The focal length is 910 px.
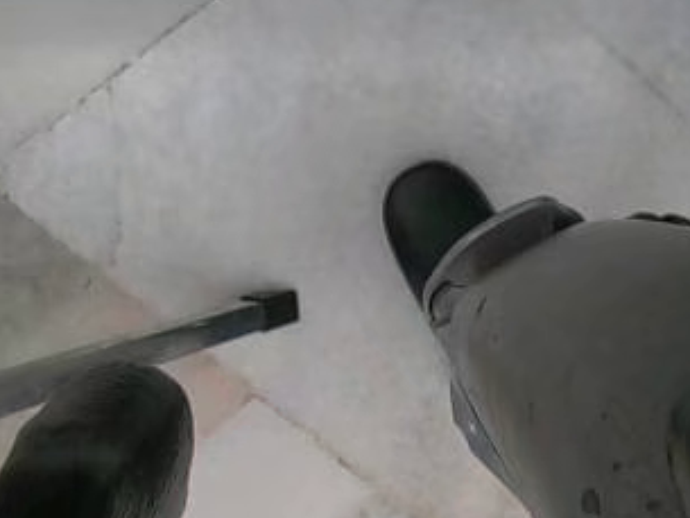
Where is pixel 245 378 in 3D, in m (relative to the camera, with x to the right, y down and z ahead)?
(-0.066, 0.080, 0.596)

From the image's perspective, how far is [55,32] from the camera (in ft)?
1.830

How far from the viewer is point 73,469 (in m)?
0.074

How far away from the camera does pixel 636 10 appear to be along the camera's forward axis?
0.544 m

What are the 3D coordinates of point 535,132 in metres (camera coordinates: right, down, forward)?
(0.116, -0.076, 0.560)

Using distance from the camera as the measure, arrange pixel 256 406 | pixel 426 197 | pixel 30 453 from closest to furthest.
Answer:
1. pixel 30 453
2. pixel 426 197
3. pixel 256 406

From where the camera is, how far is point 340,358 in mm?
591

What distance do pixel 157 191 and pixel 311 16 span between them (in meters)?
0.142

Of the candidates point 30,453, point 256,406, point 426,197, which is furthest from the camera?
point 256,406

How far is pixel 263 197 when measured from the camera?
1.882 ft

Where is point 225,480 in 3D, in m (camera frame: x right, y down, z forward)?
(-0.083, 0.153, 0.612)

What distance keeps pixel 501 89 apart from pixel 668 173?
11.6cm

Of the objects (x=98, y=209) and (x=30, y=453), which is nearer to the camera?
(x=30, y=453)

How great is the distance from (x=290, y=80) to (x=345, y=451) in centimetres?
24.3

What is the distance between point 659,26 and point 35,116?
379 mm

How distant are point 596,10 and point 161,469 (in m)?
0.512

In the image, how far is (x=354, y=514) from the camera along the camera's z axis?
612mm

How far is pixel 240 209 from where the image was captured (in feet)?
1.889

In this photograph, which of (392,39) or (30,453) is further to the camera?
(392,39)

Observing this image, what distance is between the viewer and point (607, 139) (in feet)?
1.832

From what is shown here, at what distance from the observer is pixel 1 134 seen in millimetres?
571

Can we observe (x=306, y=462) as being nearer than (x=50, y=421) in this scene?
No

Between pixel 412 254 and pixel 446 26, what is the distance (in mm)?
138
